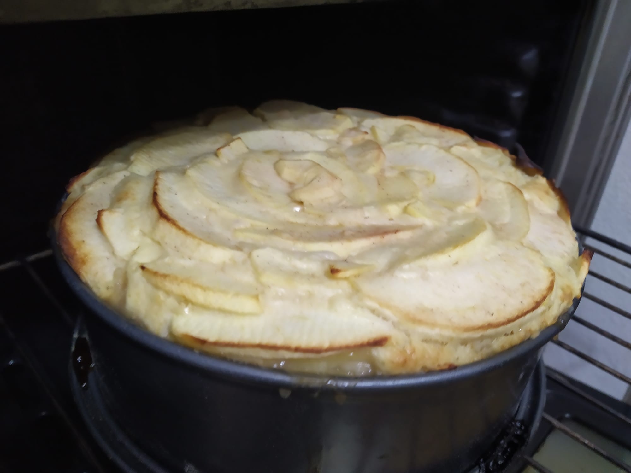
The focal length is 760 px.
As far as I can tell, the apple slice at (284,329) is 295 mm from the camera.
The true length of the baked apple cake in pan at (325,240), not its pixel size, is 235 mm.
Measured in 3D, the distance from the apple slice at (284,329) to the baked apple cake in pan at (325,240) is 52 mm.
Looking through the camera, the baked apple cake in pan at (325,240) is about 329 mm away.
The span of the apple slice at (284,329) along its longest direction is 86 mm.
